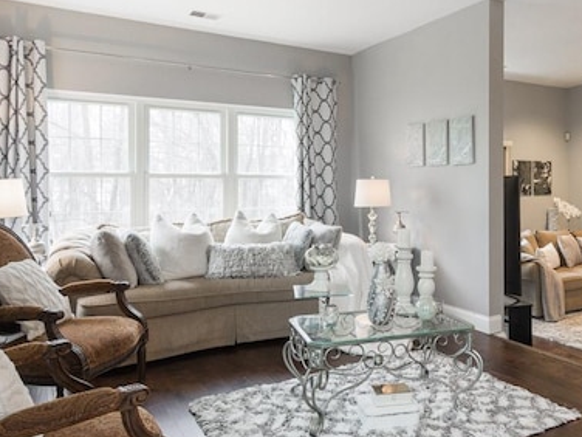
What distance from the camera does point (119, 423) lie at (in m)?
1.62

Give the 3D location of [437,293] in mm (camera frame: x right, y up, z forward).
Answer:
(1371, -698, 4597)

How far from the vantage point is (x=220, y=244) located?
4.36 metres

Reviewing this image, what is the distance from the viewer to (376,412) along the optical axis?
2.44 meters

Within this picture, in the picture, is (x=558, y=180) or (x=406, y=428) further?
(x=558, y=180)

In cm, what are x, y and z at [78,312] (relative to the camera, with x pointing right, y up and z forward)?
(-134, -59, 347)

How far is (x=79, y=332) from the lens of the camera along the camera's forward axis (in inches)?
106

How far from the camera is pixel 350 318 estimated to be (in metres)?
2.68

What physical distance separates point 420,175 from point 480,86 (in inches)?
43.0

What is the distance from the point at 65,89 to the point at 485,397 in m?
4.14

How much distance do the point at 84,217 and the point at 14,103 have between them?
1.10m

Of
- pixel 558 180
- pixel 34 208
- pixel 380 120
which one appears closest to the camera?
pixel 34 208

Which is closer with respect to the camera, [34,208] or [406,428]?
[406,428]

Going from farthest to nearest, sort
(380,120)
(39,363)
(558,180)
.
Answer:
(558,180)
(380,120)
(39,363)

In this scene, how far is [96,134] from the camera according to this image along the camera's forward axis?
487 cm

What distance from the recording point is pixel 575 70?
6.03 meters

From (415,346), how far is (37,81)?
370 cm

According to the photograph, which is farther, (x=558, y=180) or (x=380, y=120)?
(x=558, y=180)

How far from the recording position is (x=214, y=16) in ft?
15.2

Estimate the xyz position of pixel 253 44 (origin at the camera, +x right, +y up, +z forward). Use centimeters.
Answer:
(-38, 182, 529)

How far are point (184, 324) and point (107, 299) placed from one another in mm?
570

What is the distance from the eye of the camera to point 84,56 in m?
4.66

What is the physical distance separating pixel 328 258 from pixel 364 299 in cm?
158
